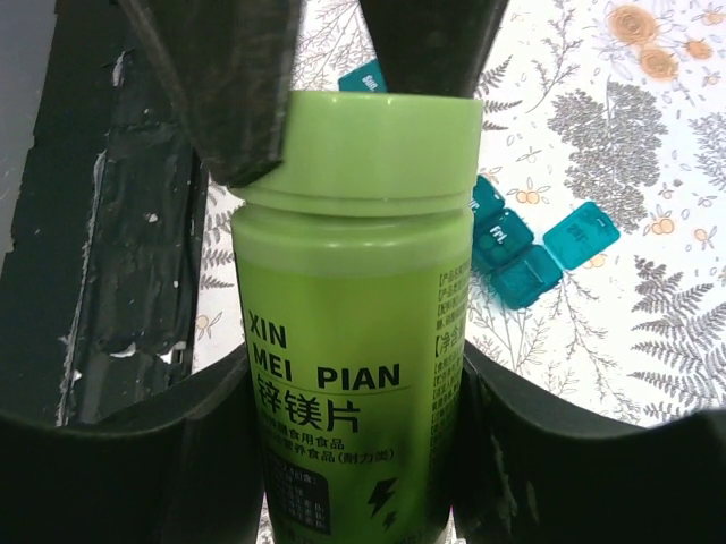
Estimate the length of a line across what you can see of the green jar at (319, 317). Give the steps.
Actual span ≈ 4.4 cm
Edges: (242, 312), (464, 328)
Span in the image = √((464 − 242)² + (328 − 312)²) = 223 px
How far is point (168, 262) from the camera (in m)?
0.300
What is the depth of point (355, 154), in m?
0.066
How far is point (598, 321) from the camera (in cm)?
29.0
